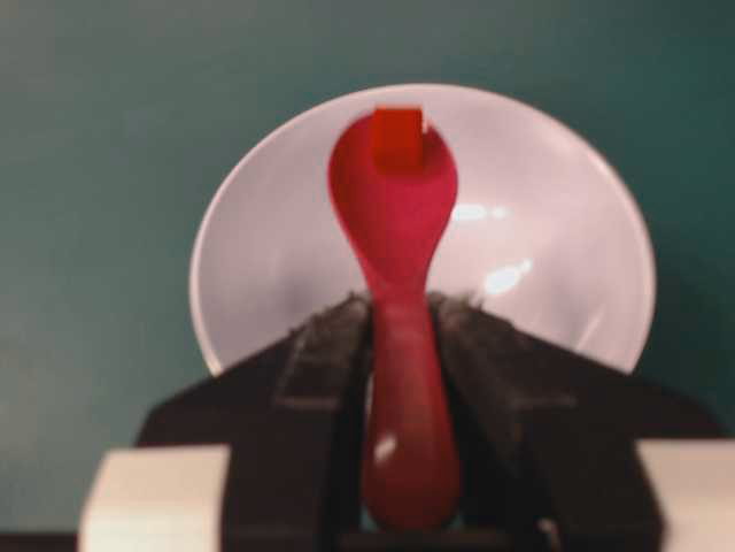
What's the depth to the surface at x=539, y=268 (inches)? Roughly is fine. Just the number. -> 12
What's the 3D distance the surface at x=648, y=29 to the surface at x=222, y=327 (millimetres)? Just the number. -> 275
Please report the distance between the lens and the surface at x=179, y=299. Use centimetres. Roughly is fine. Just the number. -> 33
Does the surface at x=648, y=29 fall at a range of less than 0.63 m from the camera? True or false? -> True
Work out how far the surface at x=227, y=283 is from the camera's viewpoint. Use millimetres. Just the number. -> 265
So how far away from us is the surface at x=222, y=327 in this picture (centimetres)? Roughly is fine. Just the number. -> 25
